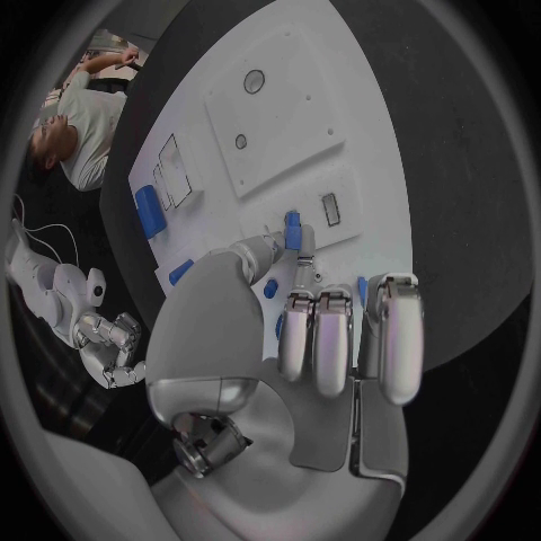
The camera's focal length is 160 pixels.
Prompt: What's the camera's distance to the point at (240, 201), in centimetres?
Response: Roughly 15.6 centimetres from the viewpoint.

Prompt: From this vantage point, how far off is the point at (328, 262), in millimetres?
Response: That's 150 millimetres.

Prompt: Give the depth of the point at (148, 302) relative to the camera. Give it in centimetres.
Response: About 32.0 centimetres.

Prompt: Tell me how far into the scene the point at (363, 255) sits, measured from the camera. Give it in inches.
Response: About 5.4 inches from the camera.

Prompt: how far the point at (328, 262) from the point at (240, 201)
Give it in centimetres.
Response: Somewhere around 10.5 centimetres.

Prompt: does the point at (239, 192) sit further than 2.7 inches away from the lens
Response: Yes

